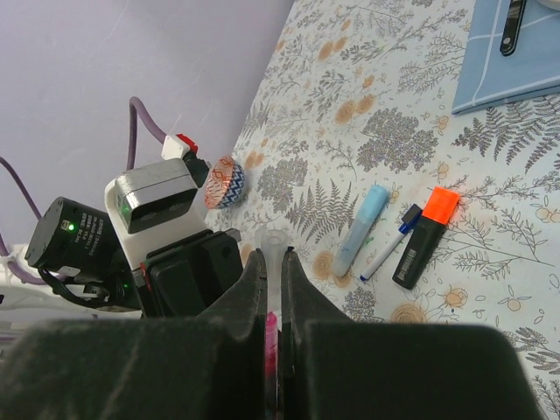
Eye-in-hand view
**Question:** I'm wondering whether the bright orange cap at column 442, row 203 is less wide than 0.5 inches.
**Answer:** nope

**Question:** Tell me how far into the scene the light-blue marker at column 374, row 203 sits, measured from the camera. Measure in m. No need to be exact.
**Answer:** 0.40 meters

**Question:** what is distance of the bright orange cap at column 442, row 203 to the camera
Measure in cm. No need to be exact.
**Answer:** 33 centimeters

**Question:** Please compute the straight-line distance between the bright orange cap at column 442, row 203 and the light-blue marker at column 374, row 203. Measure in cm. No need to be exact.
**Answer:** 8 centimeters

